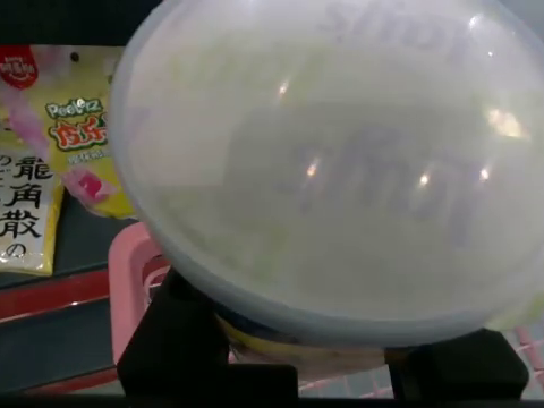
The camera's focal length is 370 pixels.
Ranking the point at (20, 278) and the point at (139, 260) by distance from the camera, which comes out farther?
point at (20, 278)
is the point at (116, 200) further away than 0.3 m from cam
Write 1 for yes and 0 for no.
1
how far is the point at (139, 260) from the point at (34, 299) in real life
I need it in metres. A rough figure will do. Digits only.
0.29
What distance is the point at (34, 299) from the camera at? I need it in metres. A rough figure will do. Digits only.
0.42
depth from camera for the point at (69, 203)
I need it in metres. A rough figure will do. Digits only.
0.46
Please determine how far apart the point at (20, 278) and the point at (116, 200) are. I need it in metres. A rough figure will do. Digits only.
0.14
From the camera, how far is the point at (79, 211)? I need it in metres. A rough figure will do. Digits only.
0.45
Need depth of the point at (91, 294) from the camera. I need it in metres. A rough figure will do. Digits only.
0.44
